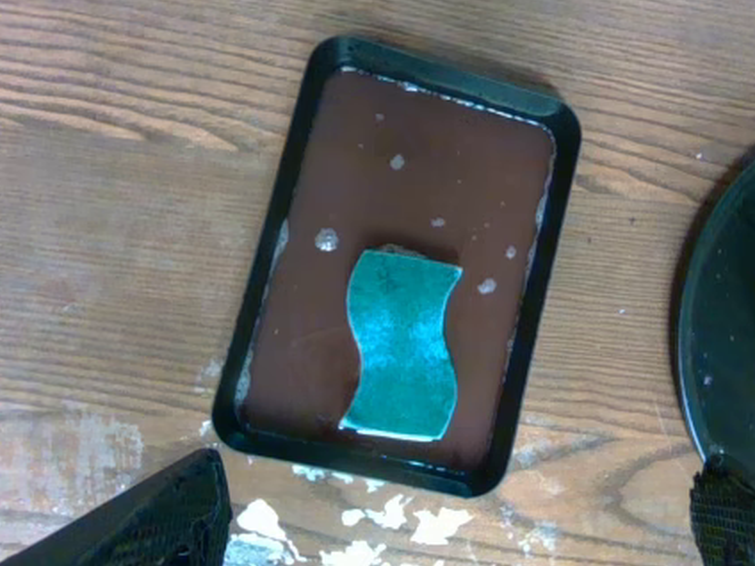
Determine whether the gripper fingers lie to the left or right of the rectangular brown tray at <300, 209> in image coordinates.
Right.
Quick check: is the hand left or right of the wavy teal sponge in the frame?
Right.
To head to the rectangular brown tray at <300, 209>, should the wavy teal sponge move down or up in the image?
Up.
